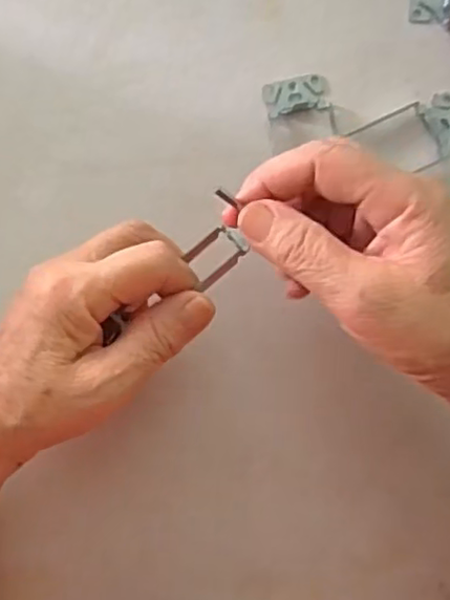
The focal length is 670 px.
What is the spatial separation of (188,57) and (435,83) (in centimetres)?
13.8

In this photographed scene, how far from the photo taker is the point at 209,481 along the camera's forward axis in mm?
372

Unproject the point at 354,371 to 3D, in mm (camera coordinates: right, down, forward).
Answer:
(66, 39, 368)

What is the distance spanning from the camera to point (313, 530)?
0.366 metres

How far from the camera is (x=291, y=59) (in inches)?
15.66

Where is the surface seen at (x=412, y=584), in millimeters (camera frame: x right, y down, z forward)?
(97, 151, 368)

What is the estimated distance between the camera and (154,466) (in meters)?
0.374

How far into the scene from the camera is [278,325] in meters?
0.375

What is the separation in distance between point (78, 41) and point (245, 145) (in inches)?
4.71

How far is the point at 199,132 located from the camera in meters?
0.392

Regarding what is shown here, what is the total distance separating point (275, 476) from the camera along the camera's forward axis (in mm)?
371

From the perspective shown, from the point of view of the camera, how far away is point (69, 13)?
399 mm

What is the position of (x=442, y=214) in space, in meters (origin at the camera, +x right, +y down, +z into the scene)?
(0.085, -0.034, 0.288)

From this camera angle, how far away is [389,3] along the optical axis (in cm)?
40.3

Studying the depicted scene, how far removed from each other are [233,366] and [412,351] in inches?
4.76

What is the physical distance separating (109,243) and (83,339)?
0.174ft

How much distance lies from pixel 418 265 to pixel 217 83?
0.179 meters

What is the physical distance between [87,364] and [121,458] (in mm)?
108
